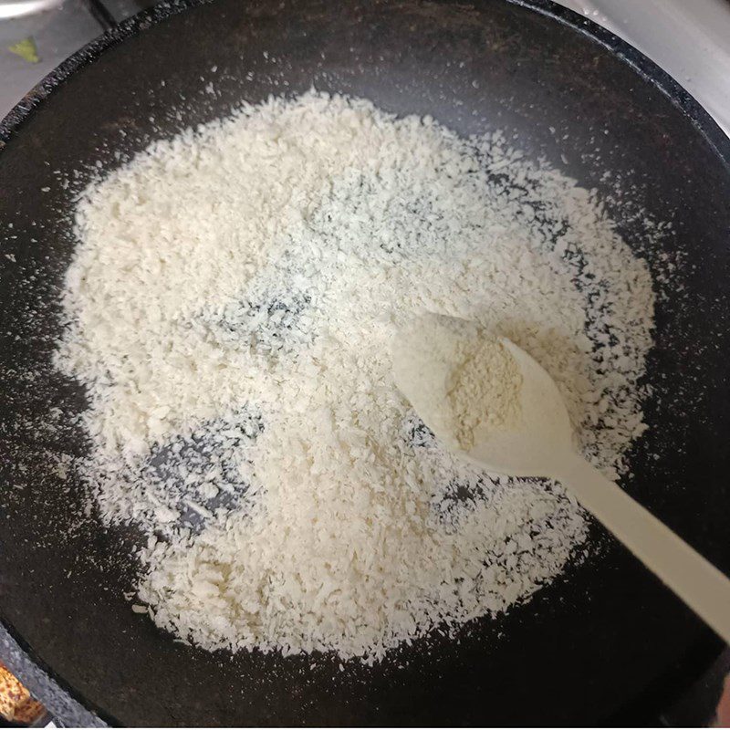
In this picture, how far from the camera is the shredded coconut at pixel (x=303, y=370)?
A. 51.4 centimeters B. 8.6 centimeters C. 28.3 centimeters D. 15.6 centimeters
C. 28.3 centimeters
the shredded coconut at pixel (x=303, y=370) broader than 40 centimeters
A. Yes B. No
B. No
